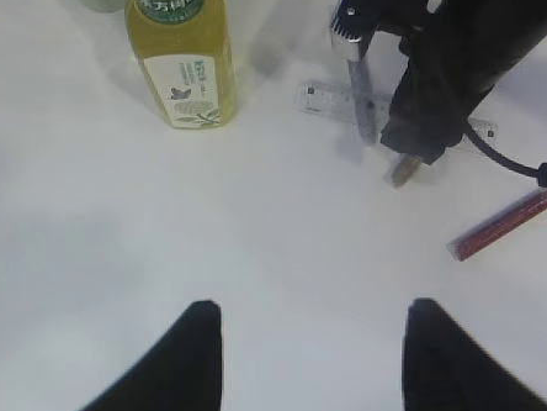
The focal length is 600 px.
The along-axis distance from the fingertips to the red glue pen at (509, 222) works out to 33.1cm.
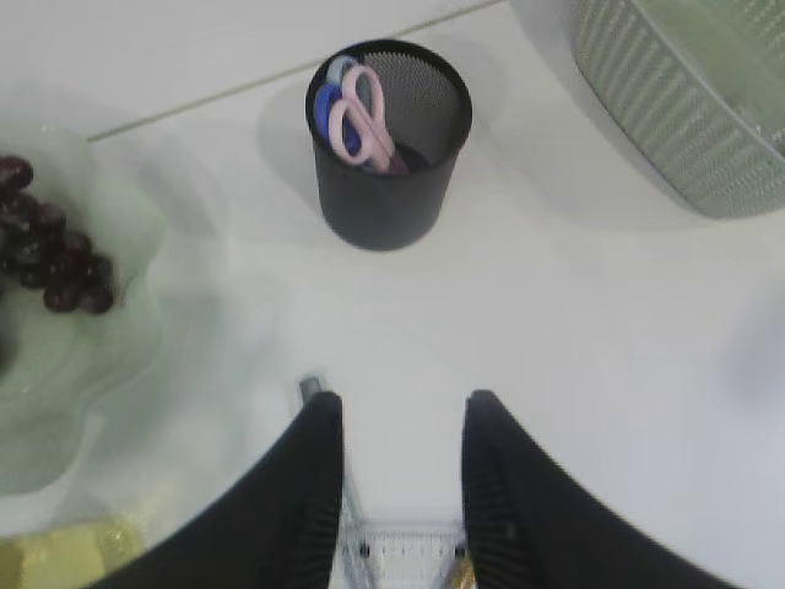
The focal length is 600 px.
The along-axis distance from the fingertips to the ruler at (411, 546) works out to 15.3cm.
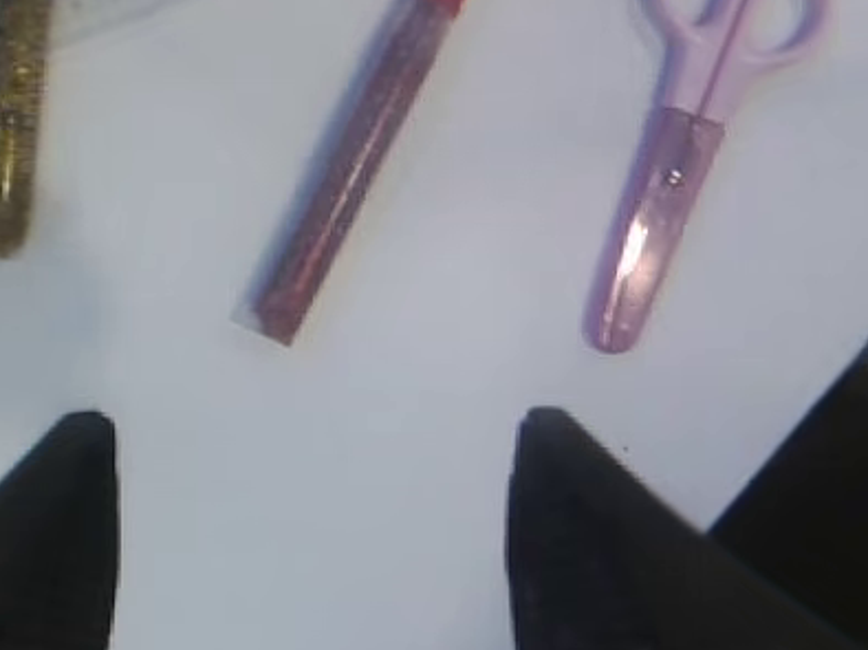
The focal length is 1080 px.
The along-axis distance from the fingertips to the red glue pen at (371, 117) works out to 17.0cm.
